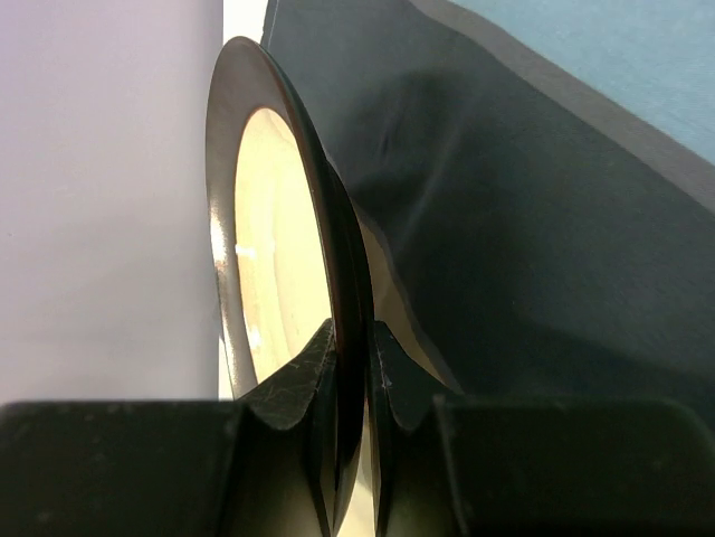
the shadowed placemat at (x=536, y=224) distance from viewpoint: 15 cm.
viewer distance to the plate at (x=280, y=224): 23 cm.
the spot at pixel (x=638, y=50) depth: 12 cm.
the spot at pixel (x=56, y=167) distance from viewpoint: 48 cm.
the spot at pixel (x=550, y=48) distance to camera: 15 cm.
